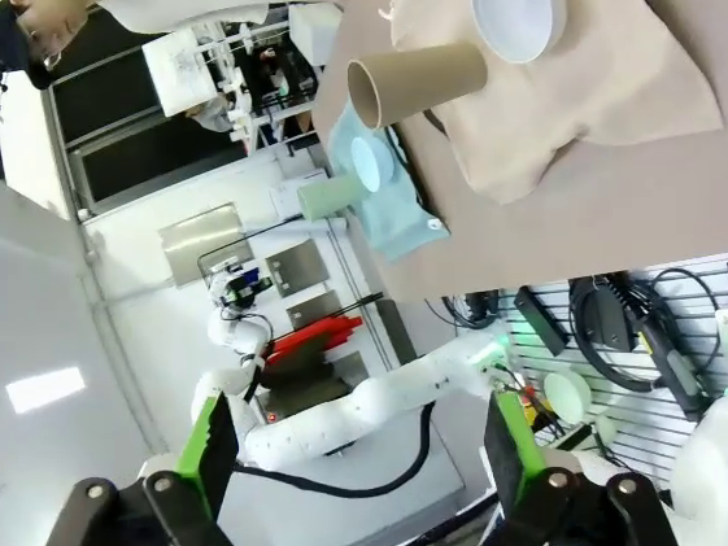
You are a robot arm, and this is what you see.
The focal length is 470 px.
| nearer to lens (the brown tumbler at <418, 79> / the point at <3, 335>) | the brown tumbler at <418, 79> |
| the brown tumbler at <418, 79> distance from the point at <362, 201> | 2.2 ft |
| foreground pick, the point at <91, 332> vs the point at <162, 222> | the point at <91, 332> |
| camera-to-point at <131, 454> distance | 11.2 ft |
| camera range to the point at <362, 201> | 3.9 ft |
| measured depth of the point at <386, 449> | 14.5 ft |
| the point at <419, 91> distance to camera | 1.7 ft |
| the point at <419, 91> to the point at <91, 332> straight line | 13.4 ft |
